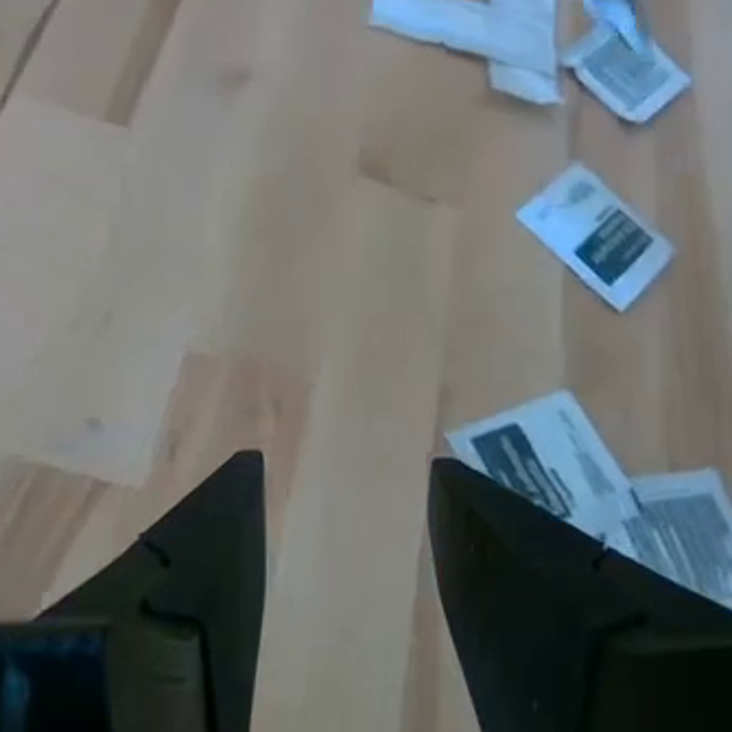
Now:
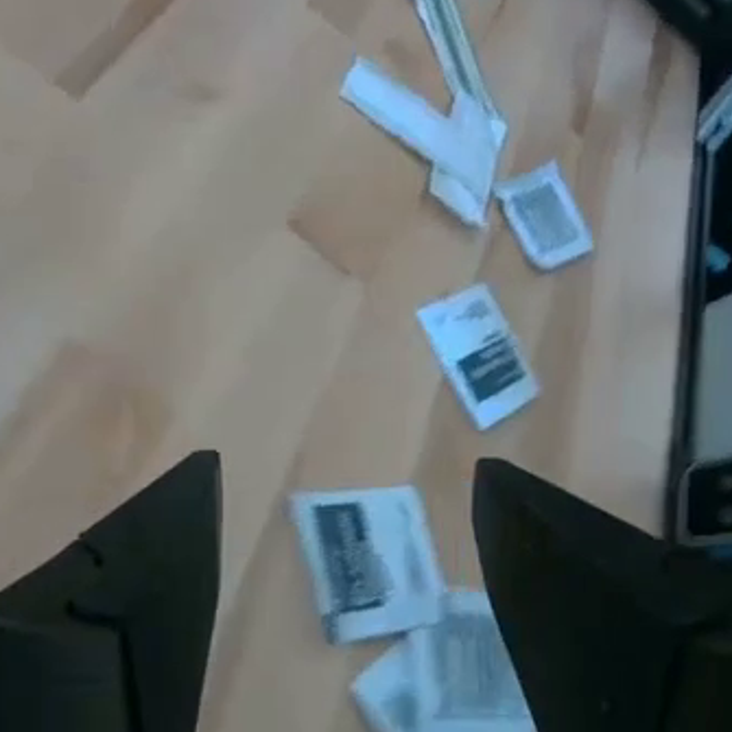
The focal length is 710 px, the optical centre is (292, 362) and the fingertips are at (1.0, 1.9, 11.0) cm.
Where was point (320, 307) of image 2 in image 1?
[415, 242]
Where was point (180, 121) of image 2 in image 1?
[225, 111]
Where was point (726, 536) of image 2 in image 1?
out of view
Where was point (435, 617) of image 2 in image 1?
[628, 512]
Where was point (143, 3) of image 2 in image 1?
[159, 4]
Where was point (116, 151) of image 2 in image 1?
[178, 162]
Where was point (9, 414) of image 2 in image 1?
[159, 436]
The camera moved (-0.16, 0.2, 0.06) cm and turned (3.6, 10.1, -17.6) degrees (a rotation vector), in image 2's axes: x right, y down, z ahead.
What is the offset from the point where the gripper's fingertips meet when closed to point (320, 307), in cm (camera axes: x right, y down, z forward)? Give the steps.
In image 1: (415, 242)
Lens distortion: small
Without the rotation = (415, 242) rotated by (-3.6, -10.1, 17.6) degrees = (313, 311)
Shift in x = 313 - 320 = -7 px, too small to triangulate
Depth: about 27.6 cm
Right of the camera = (x - centre x) * depth / focal length = (320 - 292) * 27.6 / 710 = 1.1 cm
Down from the camera = (y - centre y) * depth / focal length = (307 - 362) * 27.6 / 710 = -2.1 cm
From the fingertips = (right, down, depth) - fingertips = (1.1, -2.1, 27.6) - (1.0, 1.9, 11.0) = (0.1, -4.0, 16.6) cm
Would the fingertips close on that exact spot? no
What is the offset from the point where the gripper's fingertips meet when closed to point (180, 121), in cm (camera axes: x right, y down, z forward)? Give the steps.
In image 1: (225, 111)
Lens distortion: small
Without the rotation = (225, 111) rotated by (-3.6, -10.1, 17.6) degrees = (174, 127)
Shift in x = 174 - 180 = -6 px, too small to triangulate
Depth: about 27.4 cm
Right of the camera = (x - centre x) * depth / focal length = (180 - 292) * 27.4 / 710 = -4.3 cm
Down from the camera = (y - centre y) * depth / focal length = (121 - 362) * 27.4 / 710 = -9.3 cm
From the fingertips = (right, down, depth) - fingertips = (-4.3, -9.3, 27.4) - (1.0, 1.9, 11.0) = (-5.3, -11.2, 16.4) cm
Would the fingertips close on that exact spot? no
